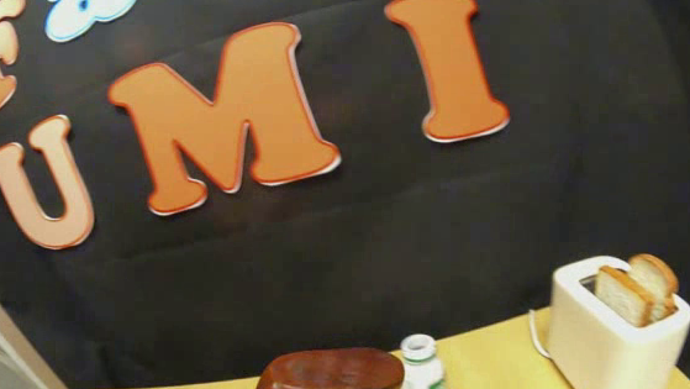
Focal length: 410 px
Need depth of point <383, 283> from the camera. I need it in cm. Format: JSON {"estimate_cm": 71.9}
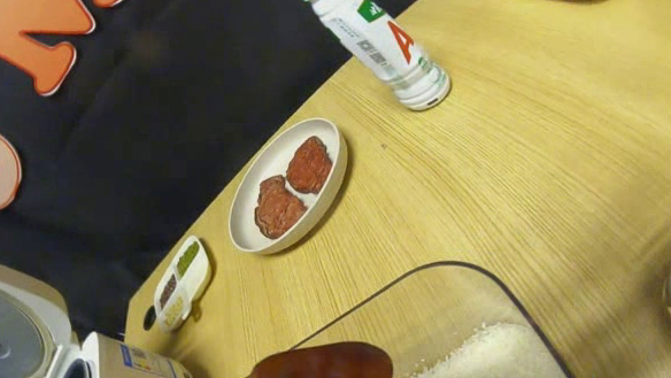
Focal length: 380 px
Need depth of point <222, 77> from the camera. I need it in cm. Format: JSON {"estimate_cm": 61.2}
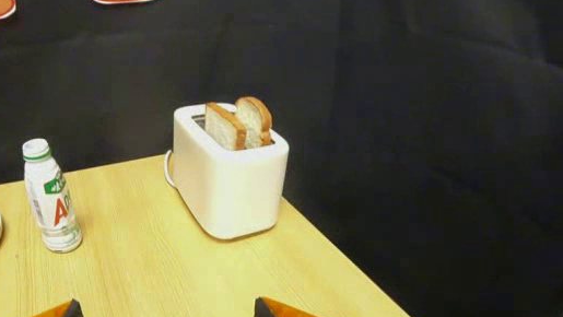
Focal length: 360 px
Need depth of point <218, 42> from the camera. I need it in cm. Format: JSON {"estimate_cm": 76.3}
